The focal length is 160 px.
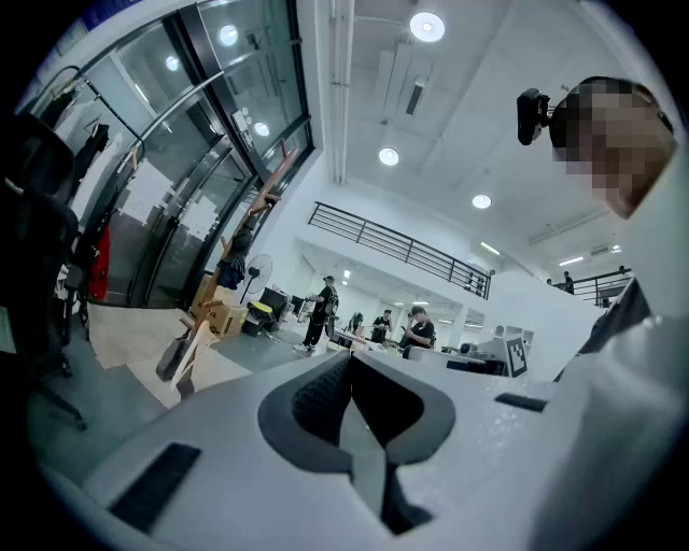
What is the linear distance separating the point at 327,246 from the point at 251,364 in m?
3.215

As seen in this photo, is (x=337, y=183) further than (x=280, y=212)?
Yes

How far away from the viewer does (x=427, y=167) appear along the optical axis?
371.5 cm

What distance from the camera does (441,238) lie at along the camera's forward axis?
14.652ft

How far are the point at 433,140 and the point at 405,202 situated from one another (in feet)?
6.479

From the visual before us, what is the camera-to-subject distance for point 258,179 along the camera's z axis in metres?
2.367

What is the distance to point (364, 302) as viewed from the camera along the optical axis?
6655 millimetres

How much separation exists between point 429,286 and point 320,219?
3.581m

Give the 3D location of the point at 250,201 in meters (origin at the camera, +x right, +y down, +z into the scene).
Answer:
(-1.763, -1.326, 2.580)

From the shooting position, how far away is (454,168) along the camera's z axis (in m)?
3.370

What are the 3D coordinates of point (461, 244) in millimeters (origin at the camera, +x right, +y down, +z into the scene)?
(3654, -927, 4499)

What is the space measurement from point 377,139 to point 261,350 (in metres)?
5.339

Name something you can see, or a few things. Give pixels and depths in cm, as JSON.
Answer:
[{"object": "stand", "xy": [264, 189], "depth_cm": 58.9}]

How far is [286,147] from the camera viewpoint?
2758mm

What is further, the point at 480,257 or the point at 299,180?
the point at 480,257

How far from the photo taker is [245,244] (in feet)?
1.691

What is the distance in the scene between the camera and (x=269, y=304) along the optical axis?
305.2 cm

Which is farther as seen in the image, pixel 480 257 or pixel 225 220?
pixel 480 257
